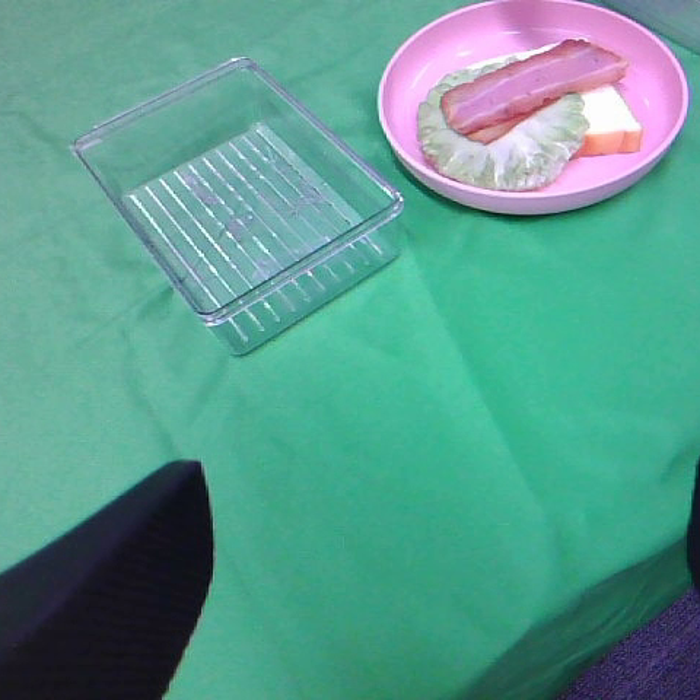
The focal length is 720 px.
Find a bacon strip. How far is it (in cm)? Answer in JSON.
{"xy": [519, 88], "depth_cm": 48.9}
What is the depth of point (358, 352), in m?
0.415
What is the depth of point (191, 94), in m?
0.491
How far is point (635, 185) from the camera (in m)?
0.476
